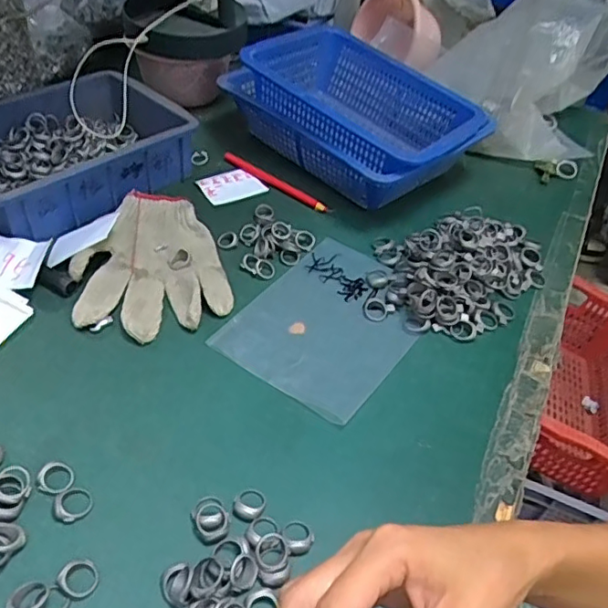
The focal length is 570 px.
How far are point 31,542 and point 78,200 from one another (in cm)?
35.0

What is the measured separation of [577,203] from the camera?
0.745m

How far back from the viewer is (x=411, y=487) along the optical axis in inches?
16.82

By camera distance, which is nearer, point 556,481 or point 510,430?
point 510,430

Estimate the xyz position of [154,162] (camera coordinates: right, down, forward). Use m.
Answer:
(-0.169, -0.160, 0.645)

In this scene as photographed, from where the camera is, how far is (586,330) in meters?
1.276

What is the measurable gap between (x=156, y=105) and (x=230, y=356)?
1.182 feet

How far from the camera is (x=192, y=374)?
1.580ft

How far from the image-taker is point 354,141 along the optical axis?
630 millimetres

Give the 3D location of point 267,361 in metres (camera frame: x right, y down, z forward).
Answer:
(-0.032, 0.051, 0.498)

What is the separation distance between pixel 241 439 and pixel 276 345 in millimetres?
105

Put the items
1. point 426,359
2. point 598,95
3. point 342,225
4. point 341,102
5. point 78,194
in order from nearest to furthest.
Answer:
point 426,359
point 78,194
point 342,225
point 341,102
point 598,95

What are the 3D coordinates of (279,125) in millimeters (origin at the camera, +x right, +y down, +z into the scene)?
(-30, -224, 714)

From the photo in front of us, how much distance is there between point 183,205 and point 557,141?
1.818ft

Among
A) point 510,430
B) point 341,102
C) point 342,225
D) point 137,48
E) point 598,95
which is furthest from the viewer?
point 598,95

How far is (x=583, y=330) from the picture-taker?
4.195 ft

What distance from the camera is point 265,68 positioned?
2.199 feet

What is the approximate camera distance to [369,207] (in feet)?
2.210

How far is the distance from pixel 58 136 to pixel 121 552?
50.6 centimetres

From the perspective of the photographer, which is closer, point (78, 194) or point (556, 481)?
point (78, 194)

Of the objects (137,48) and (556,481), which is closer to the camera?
(137,48)

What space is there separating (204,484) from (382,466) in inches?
5.29

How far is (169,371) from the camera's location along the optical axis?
1.577ft
